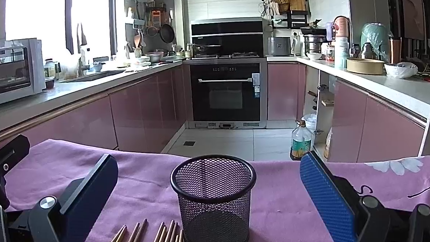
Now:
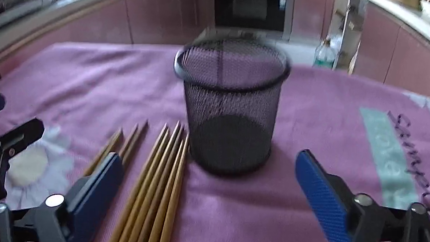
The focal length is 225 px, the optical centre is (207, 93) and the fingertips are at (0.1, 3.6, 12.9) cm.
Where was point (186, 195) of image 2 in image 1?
out of view
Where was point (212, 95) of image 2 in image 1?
[200, 203]
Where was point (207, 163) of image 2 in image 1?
out of view
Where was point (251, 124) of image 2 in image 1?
[231, 217]
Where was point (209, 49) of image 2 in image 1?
[194, 166]
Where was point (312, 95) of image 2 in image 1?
[281, 187]
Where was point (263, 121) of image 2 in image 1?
[240, 215]
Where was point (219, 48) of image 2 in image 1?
[201, 164]
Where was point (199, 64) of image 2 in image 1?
[187, 180]
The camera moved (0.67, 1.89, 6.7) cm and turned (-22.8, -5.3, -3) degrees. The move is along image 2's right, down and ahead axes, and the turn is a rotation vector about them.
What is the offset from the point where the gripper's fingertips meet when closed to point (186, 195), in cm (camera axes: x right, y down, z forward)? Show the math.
Same point in image 1: out of view, so can't triangulate
Depth by eye ≈ 17.3 cm
Right of the camera ≈ -1.7 cm
Down from the camera ≈ 8.5 cm
From the fingertips = (right, down, depth) − fingertips = (-1.7, 8.5, 17.3) − (0.1, 3.6, 12.9) = (-1.8, 4.9, 4.4) cm
Between the fingers? no
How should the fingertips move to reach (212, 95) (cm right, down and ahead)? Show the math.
Same point in image 1: (200, 203)
Lens distortion: too large to triangulate
Depth by eye ≈ 14.2 cm
Right of the camera = (x − centre x) × depth / focal length = (212 − 207) × 14.2 / 225 = 0.3 cm
Down from the camera = (y − centre y) × depth / focal length = (95 − 93) × 14.2 / 225 = 0.1 cm
From the fingertips = (right, down, depth) − fingertips = (0.3, 0.1, 14.2) − (0.1, 3.6, 12.9) = (0.2, -3.5, 1.3) cm
Between the fingers? no
